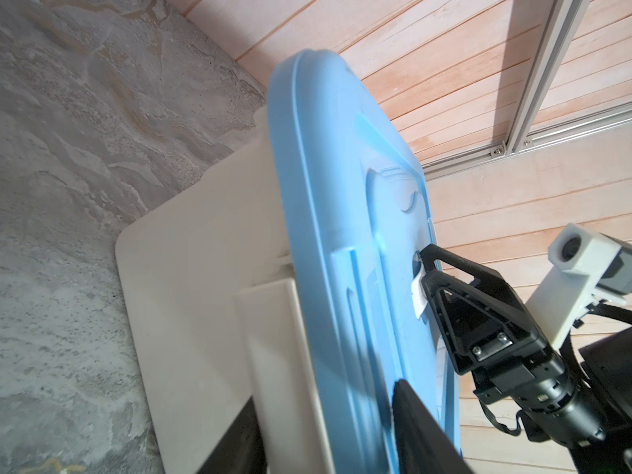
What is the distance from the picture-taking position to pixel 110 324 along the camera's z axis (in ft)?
0.595

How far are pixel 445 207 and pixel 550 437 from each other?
1.963 feet

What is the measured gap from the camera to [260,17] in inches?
11.94

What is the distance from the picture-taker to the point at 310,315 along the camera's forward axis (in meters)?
0.077

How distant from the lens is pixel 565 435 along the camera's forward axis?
207mm

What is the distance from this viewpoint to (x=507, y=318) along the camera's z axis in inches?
7.34

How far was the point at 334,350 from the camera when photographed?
74mm

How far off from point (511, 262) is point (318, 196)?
77.1 centimetres

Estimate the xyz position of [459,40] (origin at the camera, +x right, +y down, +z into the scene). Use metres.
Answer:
(0.205, -0.260, 0.371)

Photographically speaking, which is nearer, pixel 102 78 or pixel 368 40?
pixel 102 78

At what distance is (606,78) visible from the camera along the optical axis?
0.478 m

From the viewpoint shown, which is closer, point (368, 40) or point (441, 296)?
point (441, 296)

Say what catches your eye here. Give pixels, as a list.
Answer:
- white side clasp (268,328)

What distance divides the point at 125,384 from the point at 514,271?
0.793 meters

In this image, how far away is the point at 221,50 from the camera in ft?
1.074

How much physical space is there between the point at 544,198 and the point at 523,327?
637 millimetres

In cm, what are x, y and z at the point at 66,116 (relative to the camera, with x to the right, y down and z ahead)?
(-16.1, -7.3, 18.5)

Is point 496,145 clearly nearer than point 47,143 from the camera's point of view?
No
